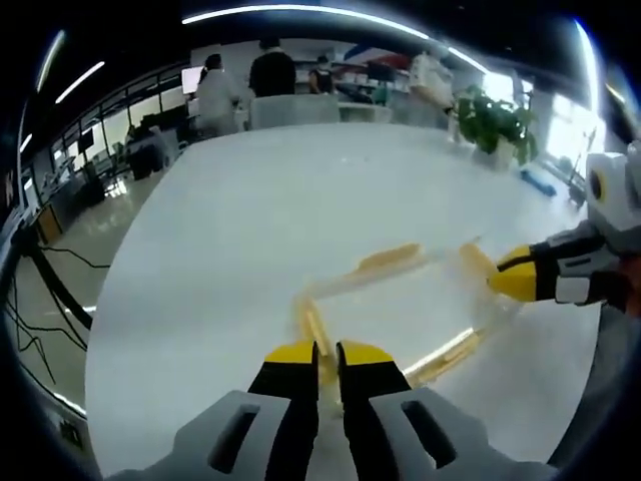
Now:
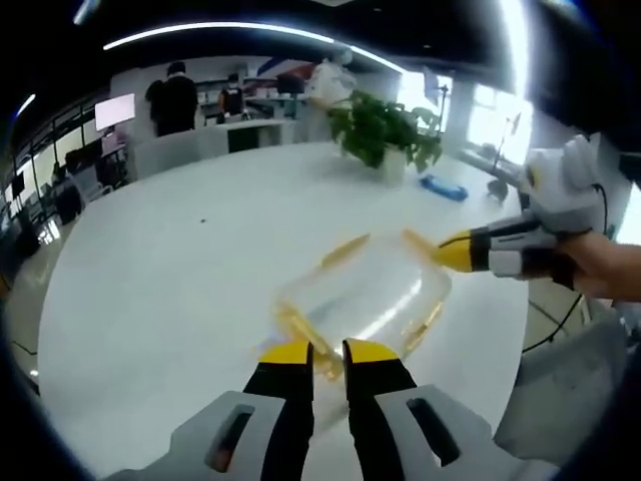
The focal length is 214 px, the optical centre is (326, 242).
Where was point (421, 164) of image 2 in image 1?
[521, 159]
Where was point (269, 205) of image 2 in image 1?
[420, 161]
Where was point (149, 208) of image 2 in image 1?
[289, 145]
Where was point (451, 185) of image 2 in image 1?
[543, 181]
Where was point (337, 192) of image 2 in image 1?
[466, 165]
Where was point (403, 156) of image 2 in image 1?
[511, 148]
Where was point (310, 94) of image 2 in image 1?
[416, 82]
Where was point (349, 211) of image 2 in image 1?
[481, 179]
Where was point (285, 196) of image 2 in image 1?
[428, 158]
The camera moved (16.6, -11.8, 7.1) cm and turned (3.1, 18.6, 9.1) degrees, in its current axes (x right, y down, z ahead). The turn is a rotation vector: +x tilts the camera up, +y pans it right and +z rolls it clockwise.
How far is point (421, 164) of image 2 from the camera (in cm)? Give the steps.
Match in image 1: (521, 159)
Lens distortion: too large to triangulate
Depth ~ 67.8 cm
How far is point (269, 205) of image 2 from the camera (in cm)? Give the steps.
Match in image 1: (420, 161)
Lens distortion: too large to triangulate
Depth ~ 46.1 cm
